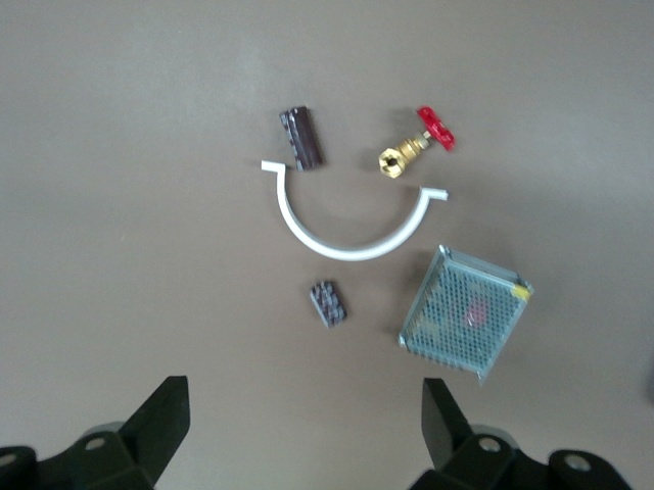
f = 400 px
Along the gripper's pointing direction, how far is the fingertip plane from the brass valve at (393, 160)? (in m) approximately 0.263 m
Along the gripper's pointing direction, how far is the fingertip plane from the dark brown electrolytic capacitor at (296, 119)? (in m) approximately 0.254 m
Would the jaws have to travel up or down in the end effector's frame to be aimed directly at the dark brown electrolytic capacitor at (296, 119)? up
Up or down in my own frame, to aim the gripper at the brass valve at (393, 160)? up
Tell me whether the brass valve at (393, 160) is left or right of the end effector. right
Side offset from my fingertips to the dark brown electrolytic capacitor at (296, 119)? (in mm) 24 mm to the left
